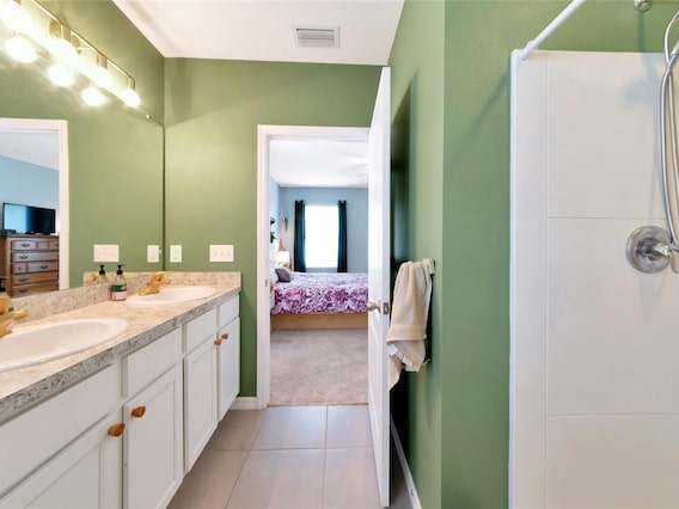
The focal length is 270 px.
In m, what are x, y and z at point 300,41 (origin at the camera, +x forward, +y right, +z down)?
(1.79, -0.25, -1.41)

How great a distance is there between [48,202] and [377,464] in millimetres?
1953

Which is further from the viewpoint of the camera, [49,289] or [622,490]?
[49,289]

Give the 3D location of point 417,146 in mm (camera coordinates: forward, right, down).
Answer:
(1177, 349, -477)

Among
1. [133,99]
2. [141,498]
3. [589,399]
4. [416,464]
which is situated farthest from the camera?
[133,99]

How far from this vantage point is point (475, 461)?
2.91 feet

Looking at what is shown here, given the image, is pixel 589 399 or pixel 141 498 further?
pixel 141 498

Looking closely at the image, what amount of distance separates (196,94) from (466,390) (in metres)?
2.46

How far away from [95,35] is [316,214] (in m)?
5.18

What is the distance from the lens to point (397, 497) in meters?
1.29

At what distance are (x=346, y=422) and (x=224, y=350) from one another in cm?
96

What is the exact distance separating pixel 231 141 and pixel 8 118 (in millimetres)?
1091

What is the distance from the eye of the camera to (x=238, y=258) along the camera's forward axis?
6.68 ft

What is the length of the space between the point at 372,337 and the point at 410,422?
0.46 m

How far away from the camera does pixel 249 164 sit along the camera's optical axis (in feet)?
6.64

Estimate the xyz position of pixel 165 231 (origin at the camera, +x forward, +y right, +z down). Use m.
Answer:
(2.02, -1.27, -0.17)

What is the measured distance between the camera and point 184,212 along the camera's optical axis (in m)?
2.02

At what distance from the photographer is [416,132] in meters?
1.20

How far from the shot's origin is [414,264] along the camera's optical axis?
1003 mm

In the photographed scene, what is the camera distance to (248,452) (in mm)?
1607

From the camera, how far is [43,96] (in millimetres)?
1233

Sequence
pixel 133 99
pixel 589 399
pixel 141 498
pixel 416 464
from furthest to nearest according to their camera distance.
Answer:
pixel 133 99
pixel 416 464
pixel 141 498
pixel 589 399

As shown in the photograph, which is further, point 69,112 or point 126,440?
point 69,112
